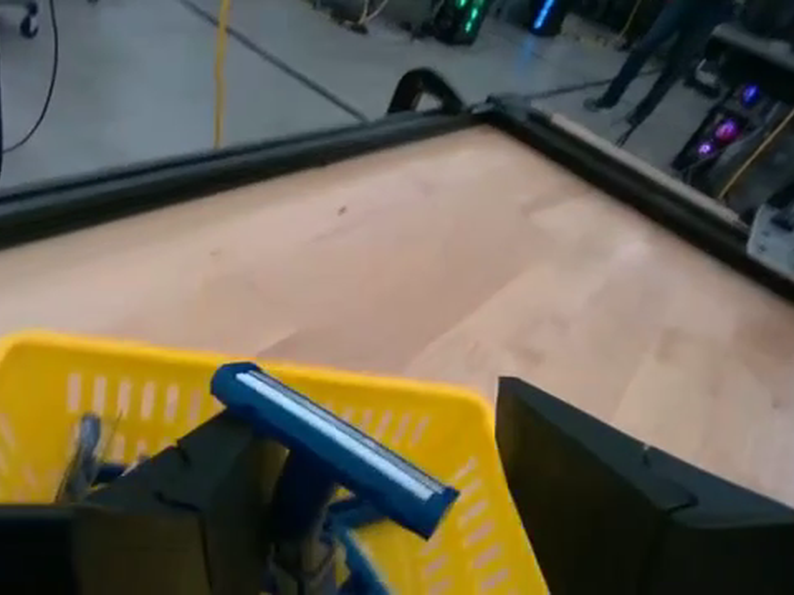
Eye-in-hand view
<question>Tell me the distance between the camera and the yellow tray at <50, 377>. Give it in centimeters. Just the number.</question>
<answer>15.3</answer>
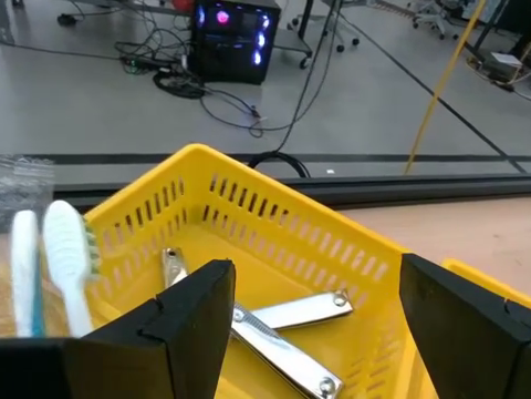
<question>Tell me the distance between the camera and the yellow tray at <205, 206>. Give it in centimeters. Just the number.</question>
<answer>23.0</answer>
